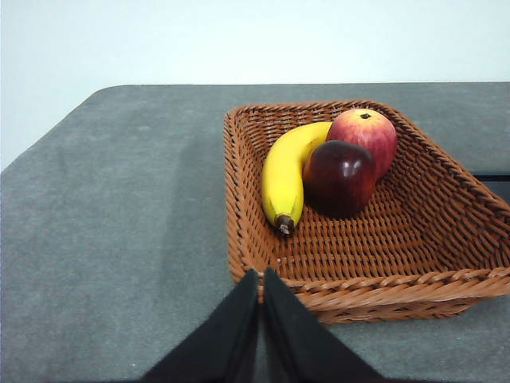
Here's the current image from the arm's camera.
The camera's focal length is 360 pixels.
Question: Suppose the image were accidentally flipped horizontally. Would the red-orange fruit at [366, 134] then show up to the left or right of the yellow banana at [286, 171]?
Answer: left

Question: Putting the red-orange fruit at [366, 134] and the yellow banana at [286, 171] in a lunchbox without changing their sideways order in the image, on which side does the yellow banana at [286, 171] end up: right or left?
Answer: left

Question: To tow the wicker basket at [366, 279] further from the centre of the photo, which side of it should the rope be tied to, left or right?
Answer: right

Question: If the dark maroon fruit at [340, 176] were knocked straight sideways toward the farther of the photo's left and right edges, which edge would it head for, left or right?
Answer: left

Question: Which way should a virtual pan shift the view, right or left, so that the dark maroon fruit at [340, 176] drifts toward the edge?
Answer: left

